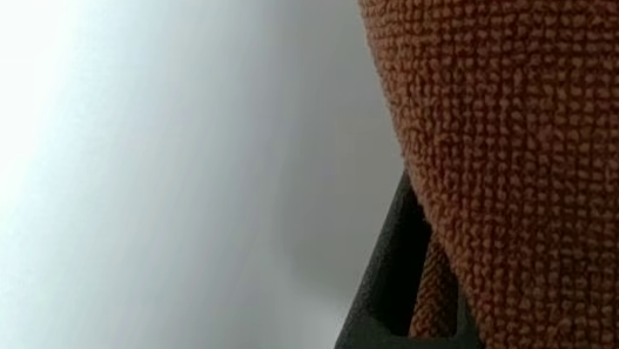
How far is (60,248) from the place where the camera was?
0.223m

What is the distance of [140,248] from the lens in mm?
217

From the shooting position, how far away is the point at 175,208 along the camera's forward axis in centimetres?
21.1

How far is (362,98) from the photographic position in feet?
0.618

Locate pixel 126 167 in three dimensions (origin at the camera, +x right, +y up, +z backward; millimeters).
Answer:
(-45, 2, -211)

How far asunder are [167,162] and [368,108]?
0.178 ft

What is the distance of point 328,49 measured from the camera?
18.7 cm

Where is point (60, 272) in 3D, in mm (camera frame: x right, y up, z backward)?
(-64, -25, -225)

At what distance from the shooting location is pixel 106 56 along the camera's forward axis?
204 mm

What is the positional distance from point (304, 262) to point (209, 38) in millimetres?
62

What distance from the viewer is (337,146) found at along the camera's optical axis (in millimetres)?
194

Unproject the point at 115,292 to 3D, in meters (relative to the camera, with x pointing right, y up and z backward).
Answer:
(-0.049, -0.031, -0.223)

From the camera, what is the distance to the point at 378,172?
19.3cm

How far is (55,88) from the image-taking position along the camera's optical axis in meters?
0.210
